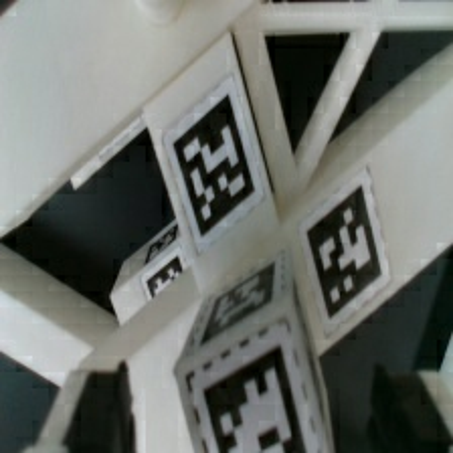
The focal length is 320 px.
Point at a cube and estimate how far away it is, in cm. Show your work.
Location: (243, 371)
Endpoints: (179, 381), (309, 350)
Size in the image = sqrt((309 - 179)**2 + (381 - 350)**2) = 134 px
Real size ~ 3.2 cm
Depth = focal length * real size / size in the image = 320 * 3.2 / 134 = 7.6 cm
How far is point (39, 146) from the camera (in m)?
0.100
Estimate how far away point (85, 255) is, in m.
0.207
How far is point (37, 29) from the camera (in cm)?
9.5
